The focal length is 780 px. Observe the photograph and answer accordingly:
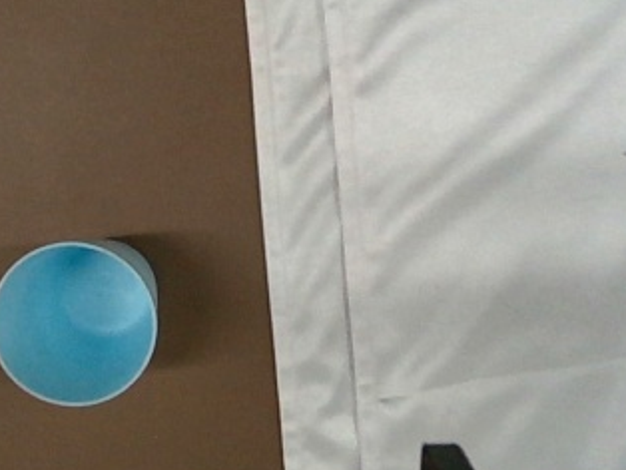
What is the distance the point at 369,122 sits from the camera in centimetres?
42.4

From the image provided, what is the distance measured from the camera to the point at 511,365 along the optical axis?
1.472 ft

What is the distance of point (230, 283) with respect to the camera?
43.2 cm

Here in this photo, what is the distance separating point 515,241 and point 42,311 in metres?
0.260

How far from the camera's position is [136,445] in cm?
43.9

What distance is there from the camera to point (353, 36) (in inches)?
16.42

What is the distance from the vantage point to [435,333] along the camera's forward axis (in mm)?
443

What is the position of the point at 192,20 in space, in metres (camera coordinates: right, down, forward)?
(-0.066, -0.117, 0.411)

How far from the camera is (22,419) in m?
0.432

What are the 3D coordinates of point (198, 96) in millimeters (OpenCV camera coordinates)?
(-63, -76, 417)

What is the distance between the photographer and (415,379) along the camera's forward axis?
445mm

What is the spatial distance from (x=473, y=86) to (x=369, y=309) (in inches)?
5.32

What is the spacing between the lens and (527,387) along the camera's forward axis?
0.451 metres

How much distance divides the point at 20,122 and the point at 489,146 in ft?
0.847

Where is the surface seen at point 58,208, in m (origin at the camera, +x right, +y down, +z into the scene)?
(-0.141, -0.015, 0.419)

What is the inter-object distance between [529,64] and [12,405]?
1.130ft

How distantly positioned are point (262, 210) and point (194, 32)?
10.4cm

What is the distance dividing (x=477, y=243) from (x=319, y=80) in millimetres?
125
